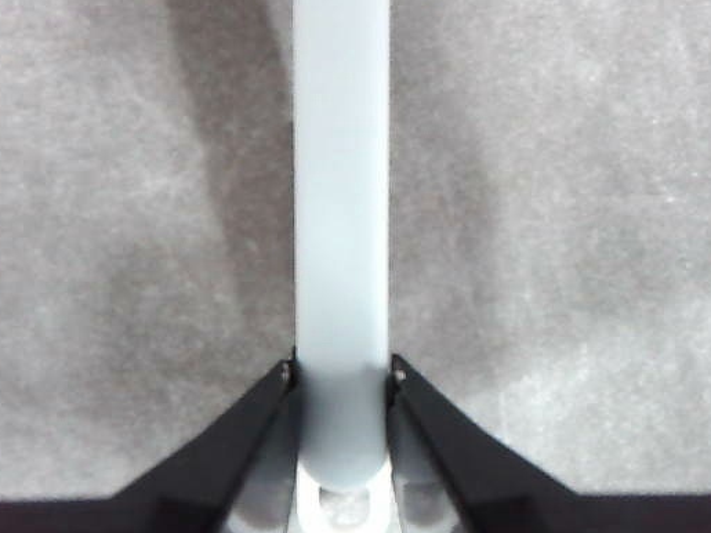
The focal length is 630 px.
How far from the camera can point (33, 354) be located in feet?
0.515

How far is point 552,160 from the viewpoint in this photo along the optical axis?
0.176m

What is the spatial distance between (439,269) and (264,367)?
0.054 m

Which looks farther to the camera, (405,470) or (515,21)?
(515,21)

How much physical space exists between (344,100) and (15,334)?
0.105 metres

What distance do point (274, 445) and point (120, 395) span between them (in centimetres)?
7.3

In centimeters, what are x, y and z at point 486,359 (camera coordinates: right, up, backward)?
(3.5, -2.5, -17.1)

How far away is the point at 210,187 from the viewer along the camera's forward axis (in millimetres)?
164

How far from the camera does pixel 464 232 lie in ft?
0.565

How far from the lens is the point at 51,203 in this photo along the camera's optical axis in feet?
0.522

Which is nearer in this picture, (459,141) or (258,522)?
(258,522)

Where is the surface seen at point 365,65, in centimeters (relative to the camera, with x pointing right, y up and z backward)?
(0.2, 3.6, -11.2)

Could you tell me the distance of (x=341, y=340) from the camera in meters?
0.117

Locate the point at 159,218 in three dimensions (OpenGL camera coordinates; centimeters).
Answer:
(-5.1, 1.2, -16.2)

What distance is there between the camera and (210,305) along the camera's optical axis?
16.3cm

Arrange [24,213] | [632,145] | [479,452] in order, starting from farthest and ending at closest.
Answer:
1. [632,145]
2. [24,213]
3. [479,452]

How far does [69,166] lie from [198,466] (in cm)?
10.4

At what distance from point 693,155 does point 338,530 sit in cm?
14.1

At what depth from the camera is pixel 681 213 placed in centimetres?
18.0

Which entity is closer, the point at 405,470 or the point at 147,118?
the point at 405,470

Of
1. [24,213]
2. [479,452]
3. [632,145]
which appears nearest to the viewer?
[479,452]

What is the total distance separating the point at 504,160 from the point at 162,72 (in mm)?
96

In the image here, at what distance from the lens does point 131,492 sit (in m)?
0.081
